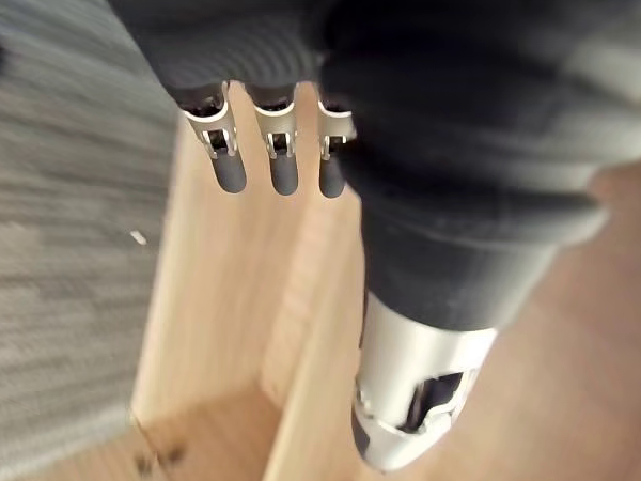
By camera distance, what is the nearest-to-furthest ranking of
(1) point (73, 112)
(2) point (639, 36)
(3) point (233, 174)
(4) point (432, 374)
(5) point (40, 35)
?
(2) point (639, 36) < (4) point (432, 374) < (3) point (233, 174) < (5) point (40, 35) < (1) point (73, 112)

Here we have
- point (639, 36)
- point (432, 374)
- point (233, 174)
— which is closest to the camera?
point (639, 36)

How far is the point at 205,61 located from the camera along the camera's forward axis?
5.9 centimetres

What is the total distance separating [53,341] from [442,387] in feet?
2.588

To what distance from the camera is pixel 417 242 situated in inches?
2.05

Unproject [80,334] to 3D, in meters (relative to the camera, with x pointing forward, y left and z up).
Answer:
(0.651, 0.481, -0.188)

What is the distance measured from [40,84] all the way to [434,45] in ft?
2.177

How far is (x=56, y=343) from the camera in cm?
62.3

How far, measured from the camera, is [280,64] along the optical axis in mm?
62

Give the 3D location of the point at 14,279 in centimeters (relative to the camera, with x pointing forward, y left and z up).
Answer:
(54.5, 51.3, -6.6)

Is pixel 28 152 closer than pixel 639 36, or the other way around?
pixel 639 36

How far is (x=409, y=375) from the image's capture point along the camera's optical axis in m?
0.060

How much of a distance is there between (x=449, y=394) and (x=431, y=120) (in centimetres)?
5.0

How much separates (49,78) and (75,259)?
30.3 cm

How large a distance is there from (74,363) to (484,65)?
2.797ft

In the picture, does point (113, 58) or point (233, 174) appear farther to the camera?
point (113, 58)

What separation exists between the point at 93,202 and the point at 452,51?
0.704 metres

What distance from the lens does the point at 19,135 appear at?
0.496 metres

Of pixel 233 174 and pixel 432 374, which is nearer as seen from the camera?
pixel 432 374

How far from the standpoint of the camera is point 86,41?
1.706ft

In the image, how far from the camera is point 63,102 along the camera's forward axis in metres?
0.524

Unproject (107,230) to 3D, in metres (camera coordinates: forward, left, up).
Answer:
(0.628, 0.410, 0.019)

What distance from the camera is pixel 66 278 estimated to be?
603mm
